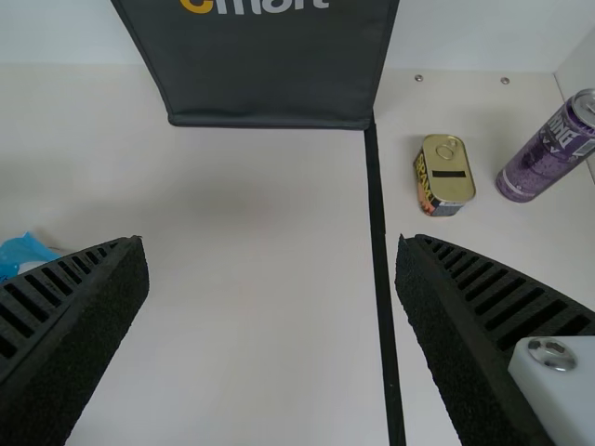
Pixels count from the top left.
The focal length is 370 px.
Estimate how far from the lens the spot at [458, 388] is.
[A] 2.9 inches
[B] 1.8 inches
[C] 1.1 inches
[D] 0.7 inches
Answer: [A] 2.9 inches
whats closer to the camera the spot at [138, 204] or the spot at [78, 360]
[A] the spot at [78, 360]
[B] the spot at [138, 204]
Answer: [A] the spot at [78, 360]
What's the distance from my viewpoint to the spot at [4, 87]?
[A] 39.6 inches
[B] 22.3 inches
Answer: [B] 22.3 inches
